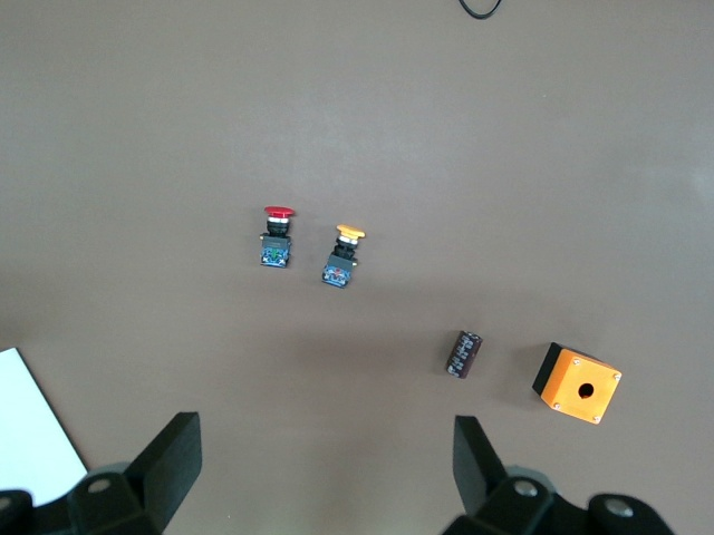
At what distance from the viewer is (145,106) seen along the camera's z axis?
1.859 feet

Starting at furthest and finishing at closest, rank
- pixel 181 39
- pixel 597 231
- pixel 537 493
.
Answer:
pixel 597 231, pixel 181 39, pixel 537 493

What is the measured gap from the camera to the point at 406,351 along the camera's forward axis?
619mm

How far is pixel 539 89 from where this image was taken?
1.857ft

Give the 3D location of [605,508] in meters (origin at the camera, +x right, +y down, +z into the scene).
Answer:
(0.055, 0.054, 0.096)

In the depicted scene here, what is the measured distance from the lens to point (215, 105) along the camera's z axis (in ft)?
1.859

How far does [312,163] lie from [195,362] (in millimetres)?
329

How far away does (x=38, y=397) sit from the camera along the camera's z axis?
61.2 cm

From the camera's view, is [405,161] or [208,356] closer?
[405,161]

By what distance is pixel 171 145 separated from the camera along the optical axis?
574mm

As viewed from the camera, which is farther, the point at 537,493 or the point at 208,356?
the point at 208,356

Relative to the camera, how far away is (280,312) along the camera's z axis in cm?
60.9

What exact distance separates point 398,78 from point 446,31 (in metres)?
0.085

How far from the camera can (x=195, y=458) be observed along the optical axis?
14.6cm

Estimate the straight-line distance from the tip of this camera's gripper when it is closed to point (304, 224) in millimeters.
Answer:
449

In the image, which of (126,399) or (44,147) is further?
(126,399)

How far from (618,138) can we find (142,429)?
790 millimetres

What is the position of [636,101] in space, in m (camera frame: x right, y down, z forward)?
(0.368, -0.223, 0.569)

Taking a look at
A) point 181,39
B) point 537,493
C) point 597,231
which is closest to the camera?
point 537,493

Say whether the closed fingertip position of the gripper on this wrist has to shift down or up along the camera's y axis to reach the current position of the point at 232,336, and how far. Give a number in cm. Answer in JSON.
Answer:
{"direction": "down", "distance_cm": 3.5}

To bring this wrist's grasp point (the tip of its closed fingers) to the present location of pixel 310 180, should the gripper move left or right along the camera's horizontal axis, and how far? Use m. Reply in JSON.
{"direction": "left", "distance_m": 0.055}

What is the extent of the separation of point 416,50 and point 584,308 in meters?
0.422

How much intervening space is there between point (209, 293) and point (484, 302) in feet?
1.271

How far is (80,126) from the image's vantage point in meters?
0.570

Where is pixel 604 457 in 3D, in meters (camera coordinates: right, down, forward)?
(0.369, 0.285, 0.646)

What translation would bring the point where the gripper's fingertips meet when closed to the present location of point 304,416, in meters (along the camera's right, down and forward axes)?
(-0.071, 0.157, 0.469)

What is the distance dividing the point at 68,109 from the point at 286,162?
0.296 meters
